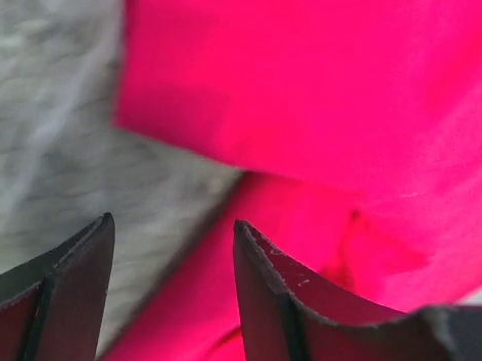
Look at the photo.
Q: can u tell if the red cloth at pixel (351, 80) is left or right of gripper
A: right
Q: the depth at the red cloth? Answer in inches. A rough figure will do. Leave out the unit.
A: 7
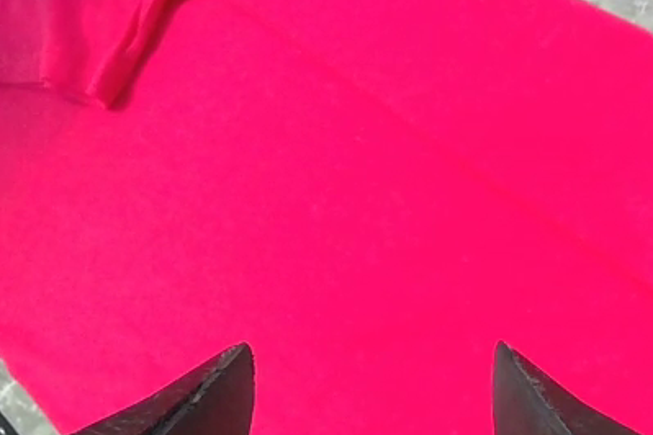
Q: can u tell if the t-shirt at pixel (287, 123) is left or right of gripper
A: left
Q: the depth at the t-shirt? Answer in inches. A rough figure will do. Leave out the unit.
A: 14
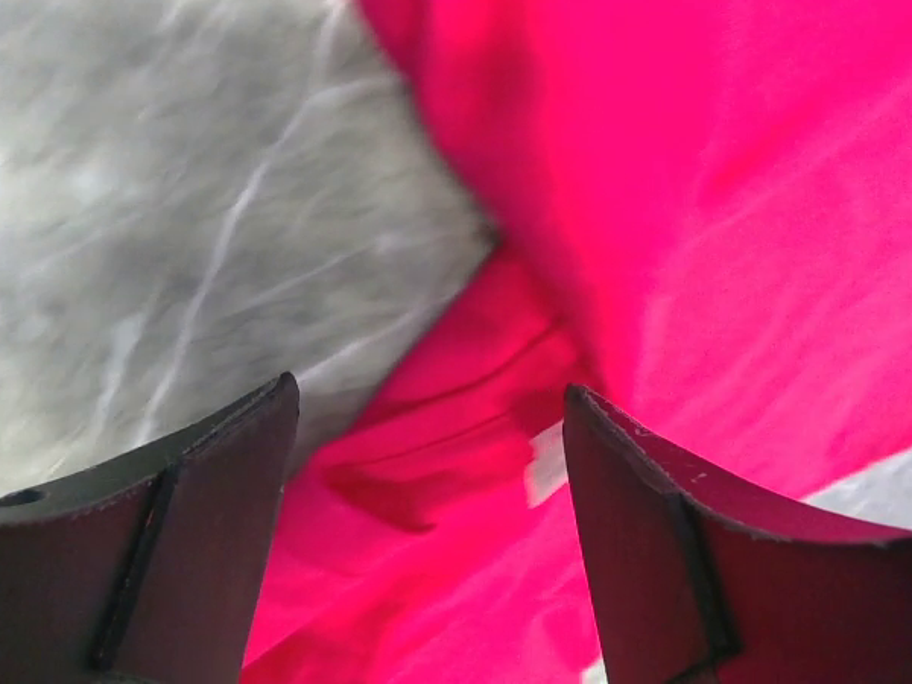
Q: can u tell if the red cloth at pixel (695, 140) is left or right of gripper
A: right
Q: the depth at the red cloth at pixel (695, 140)? Answer in inches. A rough figure will do. Leave out the unit.
A: 9
